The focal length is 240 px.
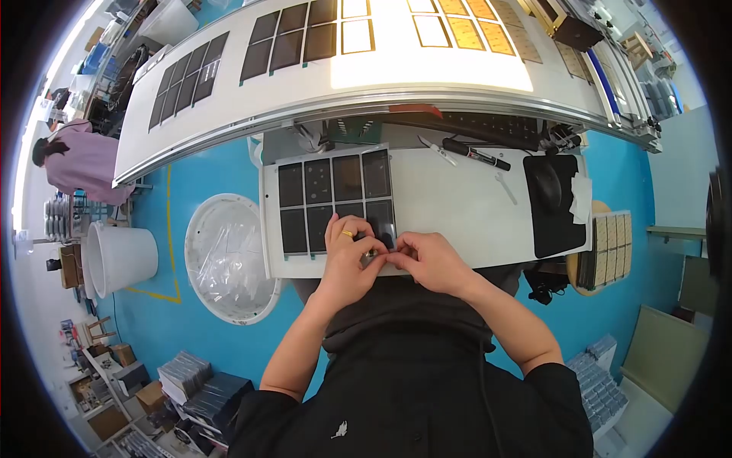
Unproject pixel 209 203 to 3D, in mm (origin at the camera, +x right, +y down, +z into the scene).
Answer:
(-548, -77, 653)

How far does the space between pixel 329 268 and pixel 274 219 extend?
0.536 feet

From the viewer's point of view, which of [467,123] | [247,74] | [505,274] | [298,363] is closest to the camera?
[247,74]

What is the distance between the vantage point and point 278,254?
0.444 m

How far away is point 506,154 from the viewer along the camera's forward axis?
40.8 cm

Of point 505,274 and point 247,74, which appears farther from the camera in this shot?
point 505,274

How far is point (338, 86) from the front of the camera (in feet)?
0.886

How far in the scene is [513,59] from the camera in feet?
0.824

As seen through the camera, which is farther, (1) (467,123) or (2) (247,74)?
(1) (467,123)

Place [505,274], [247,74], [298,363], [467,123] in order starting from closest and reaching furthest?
[247,74], [298,363], [467,123], [505,274]

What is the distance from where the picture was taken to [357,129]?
42.0 centimetres

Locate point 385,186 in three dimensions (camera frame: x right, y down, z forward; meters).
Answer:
(0.024, -0.071, 0.409)

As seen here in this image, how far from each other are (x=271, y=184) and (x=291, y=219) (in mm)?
87

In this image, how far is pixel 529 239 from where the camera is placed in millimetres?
408

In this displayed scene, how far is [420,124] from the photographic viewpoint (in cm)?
41.4

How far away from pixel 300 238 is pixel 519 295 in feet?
2.758

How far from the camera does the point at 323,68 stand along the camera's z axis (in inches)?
10.62

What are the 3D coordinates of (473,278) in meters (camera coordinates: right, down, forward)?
(0.157, 0.080, 0.332)

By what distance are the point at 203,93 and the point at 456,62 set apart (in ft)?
1.383

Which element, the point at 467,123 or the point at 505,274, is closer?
the point at 467,123

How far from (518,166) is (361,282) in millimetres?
389

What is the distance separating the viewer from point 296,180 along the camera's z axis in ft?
1.425

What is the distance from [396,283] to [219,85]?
1.788 feet
